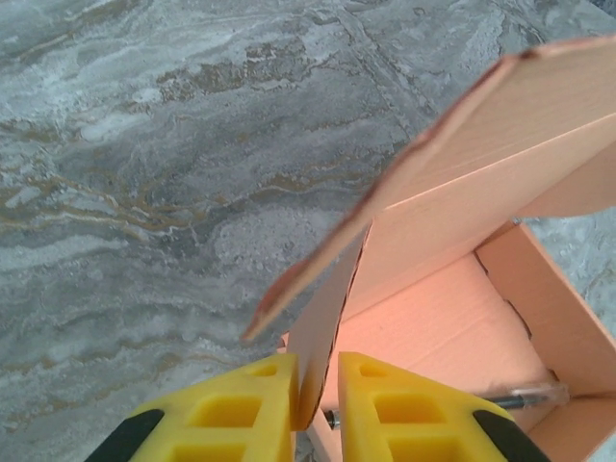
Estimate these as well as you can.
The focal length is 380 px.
camera distance: the spot at <143, 120> less than the spot at <407, 38>? (Y/N)
=> Y
Is the separation between the spot at <97, 358> and the camera under 30 cm? (Y/N)
=> Y
The spot at <489, 369> is how far from the camera in centimetres?
=> approximately 21.4 cm
From the camera, how far is the spot at <194, 61> in centimetres?
=> approximately 26.2 cm
Need to know if the spot at <231, 449> is further from the camera than the spot at <269, 55>. (Y/N)
=> N
Checking: how far is the spot at <194, 61> from the spot at <231, 449> in centimetres?
=> approximately 26.5 cm
